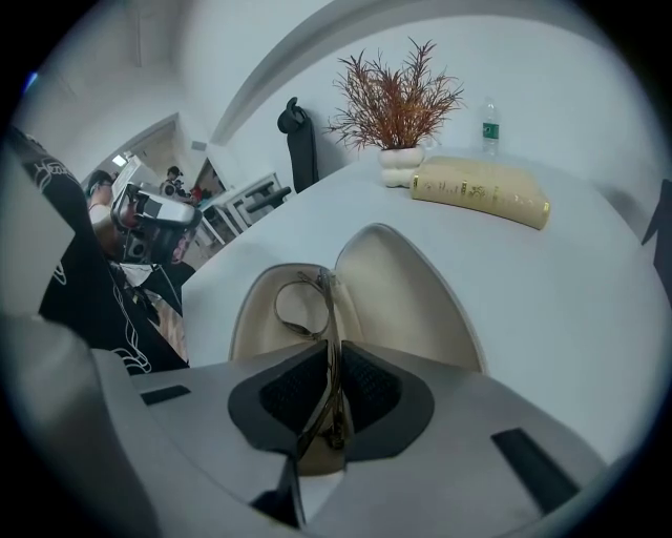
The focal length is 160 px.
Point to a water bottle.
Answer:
[489, 126]

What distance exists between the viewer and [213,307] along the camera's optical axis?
0.707 feet

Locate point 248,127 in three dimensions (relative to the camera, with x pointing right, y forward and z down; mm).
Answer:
(-839, 1116, -1324)

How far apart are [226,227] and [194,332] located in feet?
8.785

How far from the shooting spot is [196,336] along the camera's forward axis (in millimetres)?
180

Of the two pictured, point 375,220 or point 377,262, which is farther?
point 375,220

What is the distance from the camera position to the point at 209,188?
102.51 inches

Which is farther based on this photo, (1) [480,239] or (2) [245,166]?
(2) [245,166]

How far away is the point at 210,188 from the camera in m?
2.598

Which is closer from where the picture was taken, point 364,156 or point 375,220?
point 375,220

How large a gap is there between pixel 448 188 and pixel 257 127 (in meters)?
1.663

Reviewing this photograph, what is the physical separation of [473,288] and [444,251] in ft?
0.181

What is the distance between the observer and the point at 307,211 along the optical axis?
35.7 centimetres

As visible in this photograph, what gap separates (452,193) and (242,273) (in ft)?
1.223

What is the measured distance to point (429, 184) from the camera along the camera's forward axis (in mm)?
221

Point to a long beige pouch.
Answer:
[404, 297]

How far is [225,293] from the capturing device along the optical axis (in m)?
0.231

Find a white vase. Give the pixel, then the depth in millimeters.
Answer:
[400, 168], 279 millimeters

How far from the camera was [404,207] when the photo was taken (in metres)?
0.252

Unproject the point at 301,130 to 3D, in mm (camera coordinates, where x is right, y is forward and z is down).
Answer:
(-197, 740, -775)
